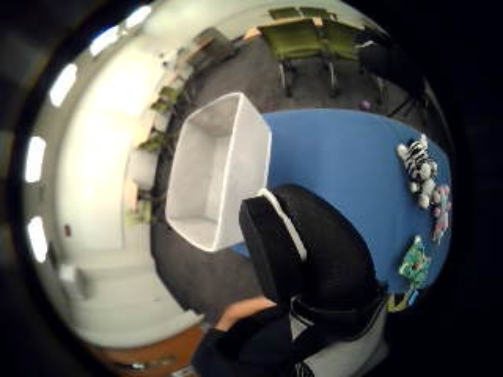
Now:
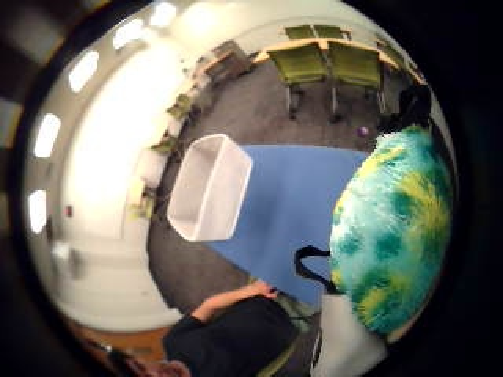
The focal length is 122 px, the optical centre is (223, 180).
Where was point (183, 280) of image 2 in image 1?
[194, 280]
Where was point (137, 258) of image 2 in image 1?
[143, 264]
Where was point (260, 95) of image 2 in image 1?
[249, 77]
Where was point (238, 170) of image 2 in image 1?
[261, 148]
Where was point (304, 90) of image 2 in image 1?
[296, 67]
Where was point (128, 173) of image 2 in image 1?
[119, 178]
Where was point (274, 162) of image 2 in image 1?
[301, 135]
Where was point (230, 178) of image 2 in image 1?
[254, 159]
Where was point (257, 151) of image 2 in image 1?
[275, 124]
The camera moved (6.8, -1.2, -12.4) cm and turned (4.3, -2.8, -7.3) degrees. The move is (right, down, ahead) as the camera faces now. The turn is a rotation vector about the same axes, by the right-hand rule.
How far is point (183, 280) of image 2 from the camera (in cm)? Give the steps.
In image 1: (194, 280)
Lens distortion: too large to triangulate
Depth: about 157.5 cm
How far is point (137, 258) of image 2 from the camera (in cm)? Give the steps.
In image 1: (143, 264)
Lens distortion: too large to triangulate
Depth: about 252.3 cm
